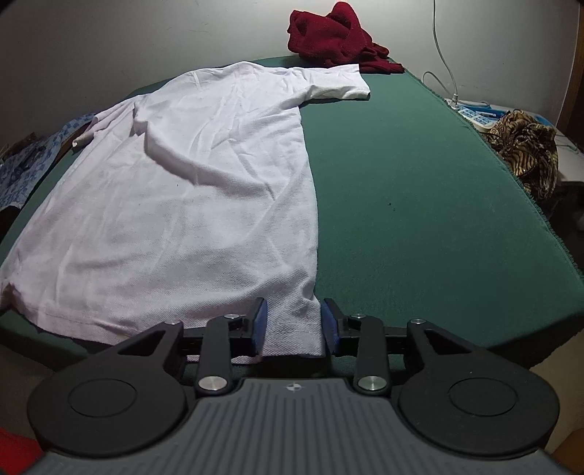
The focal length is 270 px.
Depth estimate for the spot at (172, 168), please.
Approx. 0.262 m.
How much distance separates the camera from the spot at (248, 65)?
Approx. 0.467 m.
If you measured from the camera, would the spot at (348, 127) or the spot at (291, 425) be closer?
The spot at (291, 425).
